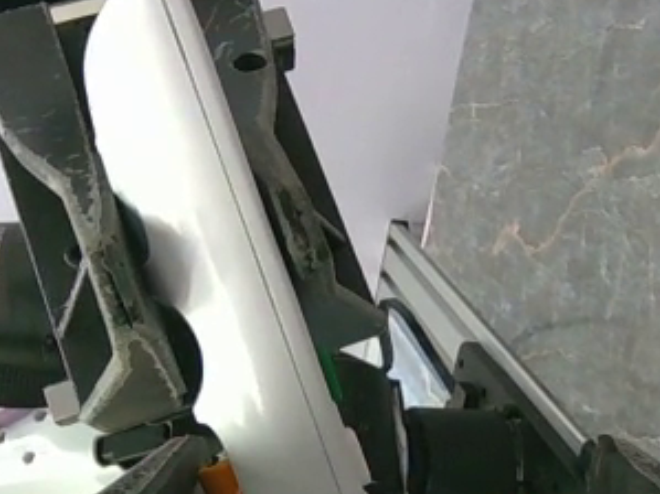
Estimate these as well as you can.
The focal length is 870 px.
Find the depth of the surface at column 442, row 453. 42.3 cm
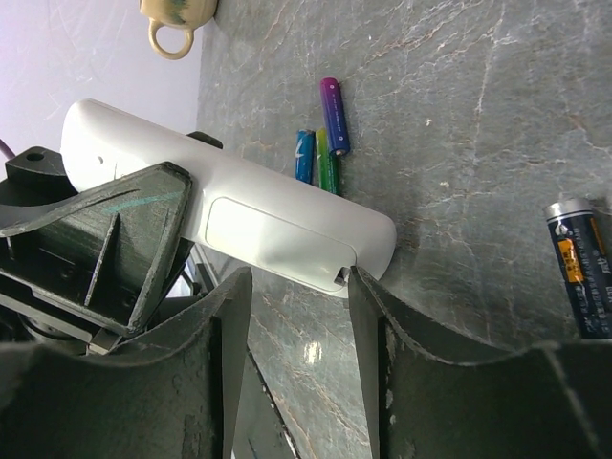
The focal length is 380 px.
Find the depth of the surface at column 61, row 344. 21.0 cm
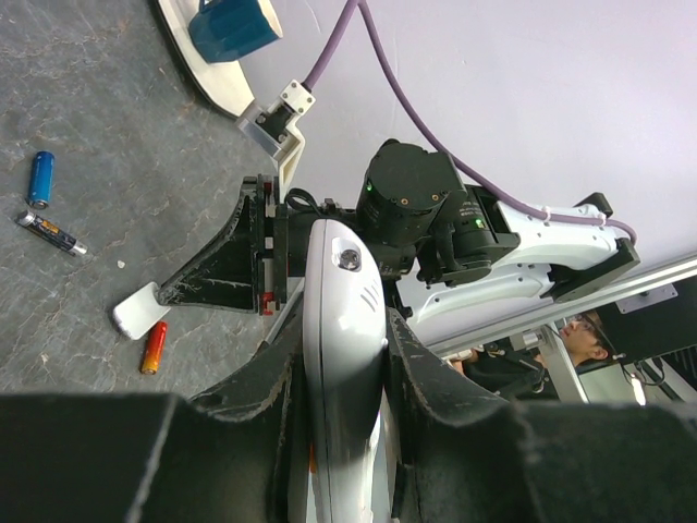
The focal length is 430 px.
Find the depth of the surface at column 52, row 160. 29.1 cm
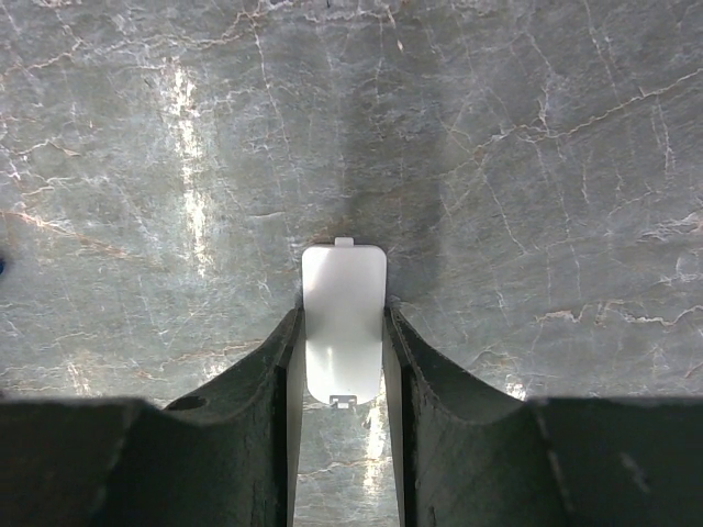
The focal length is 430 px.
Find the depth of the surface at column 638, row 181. 13.0 cm
